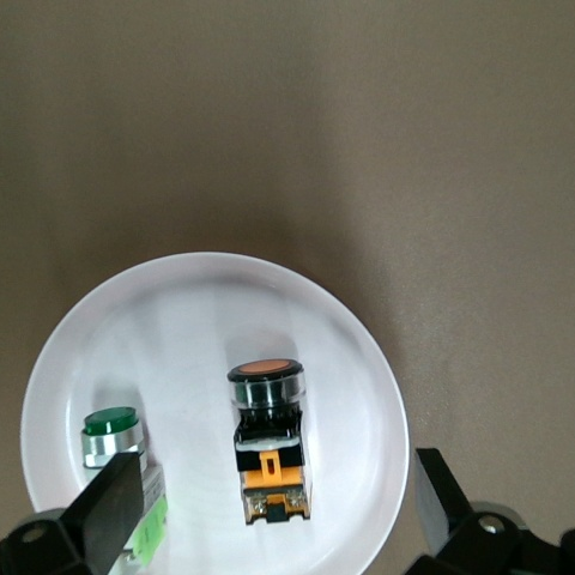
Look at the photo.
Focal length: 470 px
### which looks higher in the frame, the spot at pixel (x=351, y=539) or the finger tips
the finger tips

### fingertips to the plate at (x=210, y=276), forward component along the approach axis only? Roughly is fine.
about 7 centimeters

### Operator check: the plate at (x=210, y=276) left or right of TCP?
left

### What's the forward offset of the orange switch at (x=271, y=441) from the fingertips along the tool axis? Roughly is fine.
about 3 centimeters

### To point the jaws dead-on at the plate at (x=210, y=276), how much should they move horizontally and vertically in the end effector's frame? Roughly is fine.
4 centimeters left; 6 centimeters up

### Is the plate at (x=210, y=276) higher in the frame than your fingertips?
yes

